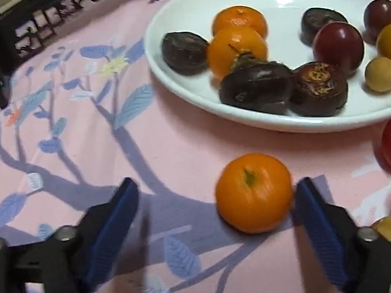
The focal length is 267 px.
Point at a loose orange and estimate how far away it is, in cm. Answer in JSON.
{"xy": [254, 193], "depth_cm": 11.0}
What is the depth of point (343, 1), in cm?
25.5
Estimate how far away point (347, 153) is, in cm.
14.3
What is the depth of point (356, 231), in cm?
7.3
